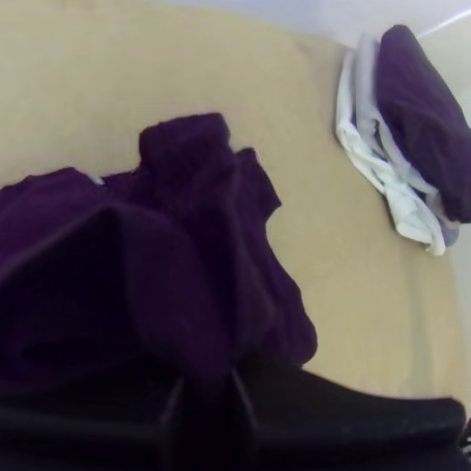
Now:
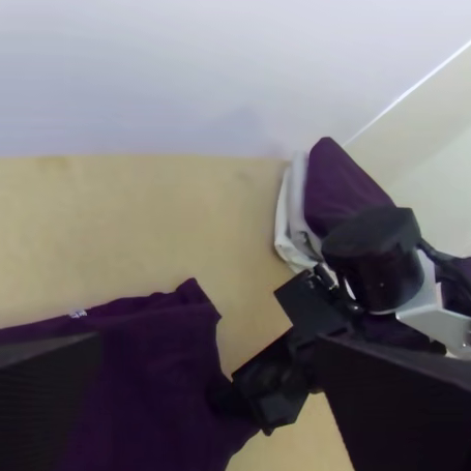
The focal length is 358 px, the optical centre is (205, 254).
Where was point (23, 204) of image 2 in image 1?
[30, 45]
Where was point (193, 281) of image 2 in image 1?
[246, 153]
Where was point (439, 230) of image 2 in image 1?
out of view
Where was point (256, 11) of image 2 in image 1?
out of view
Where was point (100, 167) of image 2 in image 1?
[135, 10]
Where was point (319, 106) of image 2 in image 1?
out of view
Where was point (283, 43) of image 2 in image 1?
out of view
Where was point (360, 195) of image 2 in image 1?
[435, 94]
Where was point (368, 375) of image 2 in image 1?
on the gripper
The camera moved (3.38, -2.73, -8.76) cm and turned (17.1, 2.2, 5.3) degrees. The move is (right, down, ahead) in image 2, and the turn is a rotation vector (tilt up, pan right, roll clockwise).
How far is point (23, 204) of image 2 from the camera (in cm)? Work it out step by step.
In image 1: (30, 45)
Lens distortion: too large to triangulate
Depth ~ 34.3 cm
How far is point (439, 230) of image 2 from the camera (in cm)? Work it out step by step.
In image 1: out of view, so can't triangulate
Depth ~ 166.7 cm
